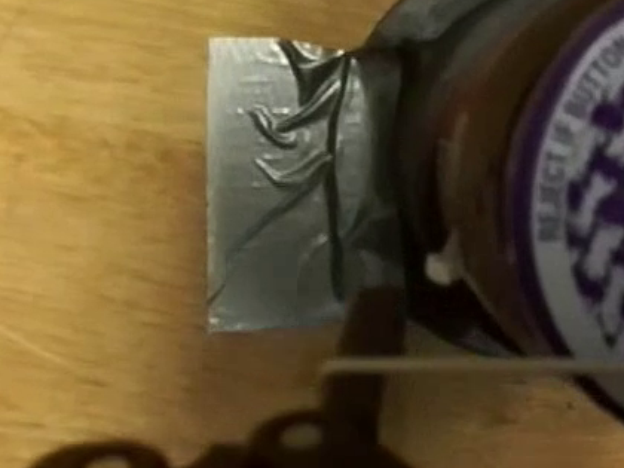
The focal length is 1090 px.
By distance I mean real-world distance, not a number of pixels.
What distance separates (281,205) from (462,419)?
7.1 centimetres

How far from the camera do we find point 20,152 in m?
0.267

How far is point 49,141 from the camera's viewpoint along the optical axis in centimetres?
26.6

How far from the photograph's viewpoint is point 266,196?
10.51 inches

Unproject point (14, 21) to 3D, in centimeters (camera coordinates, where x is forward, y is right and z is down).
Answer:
(26.2, -6.7, -4.9)

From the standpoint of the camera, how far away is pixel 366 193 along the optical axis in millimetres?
266

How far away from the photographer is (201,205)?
268mm

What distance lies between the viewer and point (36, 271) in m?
0.270

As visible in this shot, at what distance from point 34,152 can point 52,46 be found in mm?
25

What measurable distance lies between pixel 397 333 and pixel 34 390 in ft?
0.505

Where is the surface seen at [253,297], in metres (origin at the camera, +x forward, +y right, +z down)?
(0.270, -0.013, 0.015)

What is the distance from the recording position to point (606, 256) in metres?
0.157

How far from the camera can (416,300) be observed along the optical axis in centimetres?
26.4

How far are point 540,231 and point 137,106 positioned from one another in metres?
0.133

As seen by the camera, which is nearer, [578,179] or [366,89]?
[578,179]

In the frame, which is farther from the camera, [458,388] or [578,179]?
[458,388]

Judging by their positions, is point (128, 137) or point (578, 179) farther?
point (128, 137)

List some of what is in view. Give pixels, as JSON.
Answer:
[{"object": "thin pale rubber band", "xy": [458, 364]}]
